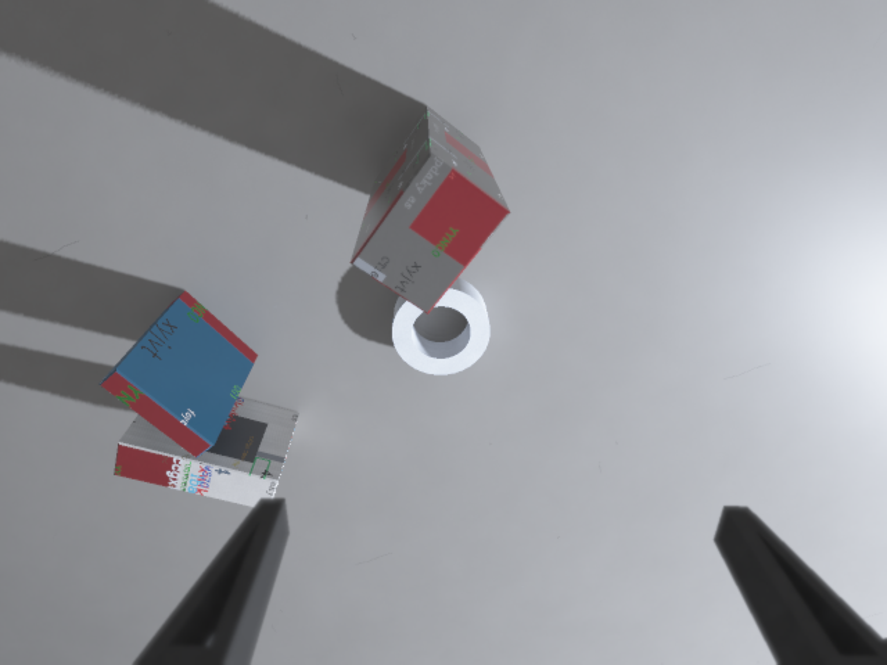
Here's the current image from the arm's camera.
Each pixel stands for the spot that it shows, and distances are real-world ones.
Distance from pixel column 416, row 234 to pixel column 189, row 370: 15.6 centimeters
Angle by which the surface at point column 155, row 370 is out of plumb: 0 degrees
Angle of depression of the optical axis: 62 degrees
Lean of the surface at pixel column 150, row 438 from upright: 0 degrees
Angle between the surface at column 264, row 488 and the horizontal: 0 degrees
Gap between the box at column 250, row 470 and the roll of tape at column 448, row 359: 8.1 centimeters
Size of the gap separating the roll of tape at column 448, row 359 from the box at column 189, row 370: 8.1 centimeters
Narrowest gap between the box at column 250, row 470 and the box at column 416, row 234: 14.5 centimeters
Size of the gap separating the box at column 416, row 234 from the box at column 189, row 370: 11.9 centimeters
